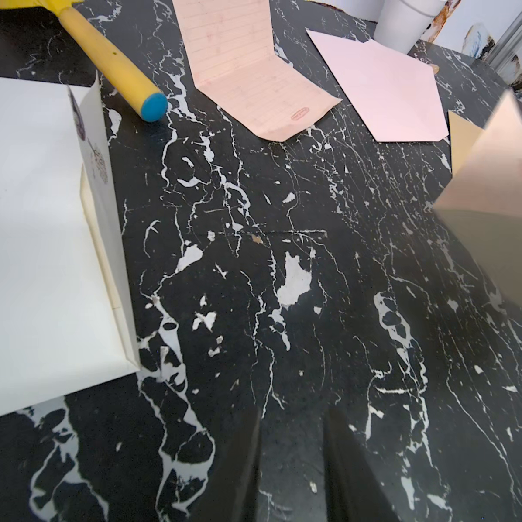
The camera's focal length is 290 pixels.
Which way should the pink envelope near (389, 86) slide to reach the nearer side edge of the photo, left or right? right
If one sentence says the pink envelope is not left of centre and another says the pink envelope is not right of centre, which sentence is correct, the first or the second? the first
